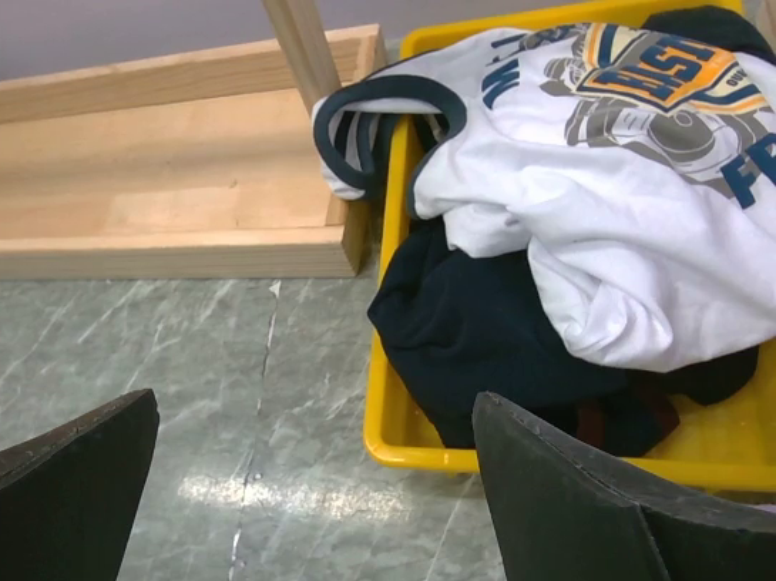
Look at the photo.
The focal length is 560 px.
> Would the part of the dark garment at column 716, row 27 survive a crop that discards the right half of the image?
no
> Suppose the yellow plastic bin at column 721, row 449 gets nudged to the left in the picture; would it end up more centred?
yes
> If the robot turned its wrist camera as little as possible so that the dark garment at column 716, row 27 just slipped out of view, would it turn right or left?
left
